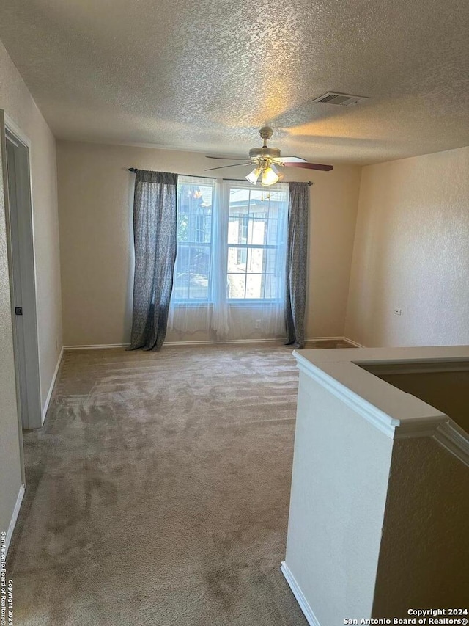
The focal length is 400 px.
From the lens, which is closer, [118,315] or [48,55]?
[48,55]

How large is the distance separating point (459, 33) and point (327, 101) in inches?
42.6

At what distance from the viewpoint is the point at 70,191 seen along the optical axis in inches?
188

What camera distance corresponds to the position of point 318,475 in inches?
62.6

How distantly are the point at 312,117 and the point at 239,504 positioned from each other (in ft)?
9.50

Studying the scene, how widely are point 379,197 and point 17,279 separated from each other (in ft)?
14.7

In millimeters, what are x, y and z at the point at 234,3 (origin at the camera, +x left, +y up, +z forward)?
(-1, 1246, 1597)

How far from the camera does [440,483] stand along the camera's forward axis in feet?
4.08

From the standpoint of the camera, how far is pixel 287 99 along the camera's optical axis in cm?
277

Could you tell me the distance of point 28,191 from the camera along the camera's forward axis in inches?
111

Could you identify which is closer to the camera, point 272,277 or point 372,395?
point 372,395

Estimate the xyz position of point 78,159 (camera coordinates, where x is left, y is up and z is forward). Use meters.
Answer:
(1.87, 1.83, 4.73)

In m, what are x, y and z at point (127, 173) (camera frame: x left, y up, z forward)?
(1.33, 1.73, 4.91)

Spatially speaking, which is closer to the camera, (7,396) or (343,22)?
(343,22)

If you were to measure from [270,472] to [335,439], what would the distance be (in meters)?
1.36

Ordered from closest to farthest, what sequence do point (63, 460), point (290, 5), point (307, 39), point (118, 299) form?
point (290, 5)
point (307, 39)
point (63, 460)
point (118, 299)

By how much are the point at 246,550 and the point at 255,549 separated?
5 cm

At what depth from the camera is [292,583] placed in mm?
1797

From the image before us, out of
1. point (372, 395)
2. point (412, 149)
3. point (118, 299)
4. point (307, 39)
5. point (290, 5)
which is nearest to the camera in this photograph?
point (372, 395)

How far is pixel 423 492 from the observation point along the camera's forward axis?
1.22 metres

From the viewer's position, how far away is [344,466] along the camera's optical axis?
1.40 meters

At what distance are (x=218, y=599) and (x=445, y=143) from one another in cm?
421

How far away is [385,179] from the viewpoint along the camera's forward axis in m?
5.20
